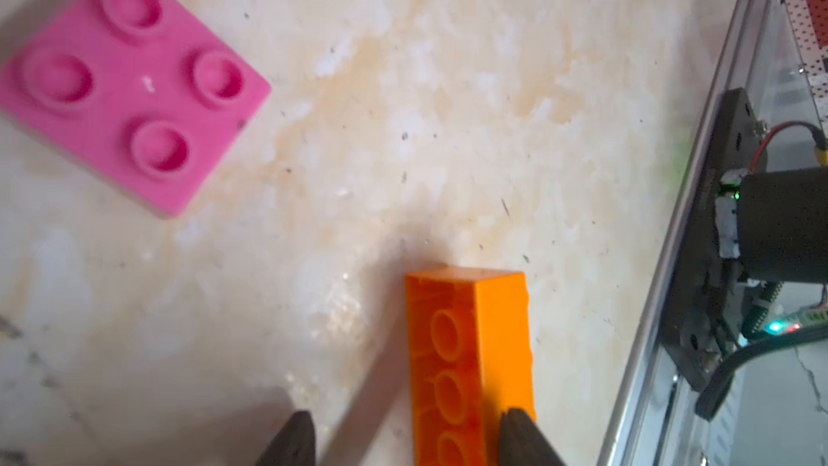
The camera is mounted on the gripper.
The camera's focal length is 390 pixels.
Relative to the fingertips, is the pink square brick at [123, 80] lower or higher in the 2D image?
In the 2D image, the pink square brick at [123, 80] appears higher than the fingertips.
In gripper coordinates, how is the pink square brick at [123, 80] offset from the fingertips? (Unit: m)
0.048 m left, 0.077 m up and 0.007 m forward to get there.
